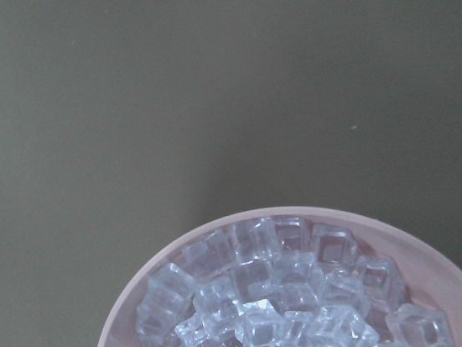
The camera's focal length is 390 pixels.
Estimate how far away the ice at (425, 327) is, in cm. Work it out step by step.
True size ≈ 2.6 cm
Opposite edges: (402, 341), (445, 317)
Size in the image = √((445 − 402)² + (341 − 317)²) = 49 px
Depth = focal length × true size ÷ size in the image = 390 × 2.6 ÷ 49 = 20.7 cm
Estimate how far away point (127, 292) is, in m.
0.204
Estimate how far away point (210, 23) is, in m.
0.264
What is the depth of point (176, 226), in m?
0.284
